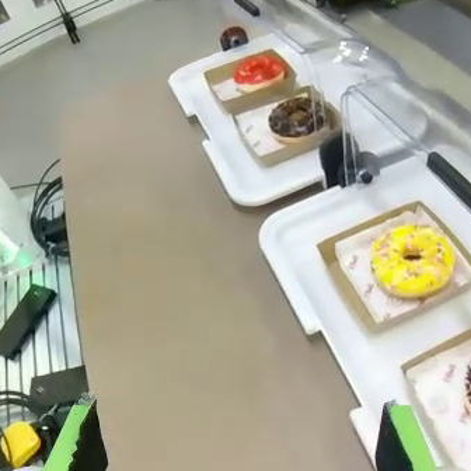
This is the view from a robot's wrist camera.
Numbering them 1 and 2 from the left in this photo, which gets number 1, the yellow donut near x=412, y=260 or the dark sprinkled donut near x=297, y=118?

the dark sprinkled donut

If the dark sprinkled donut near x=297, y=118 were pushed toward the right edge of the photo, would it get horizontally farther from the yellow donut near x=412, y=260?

no

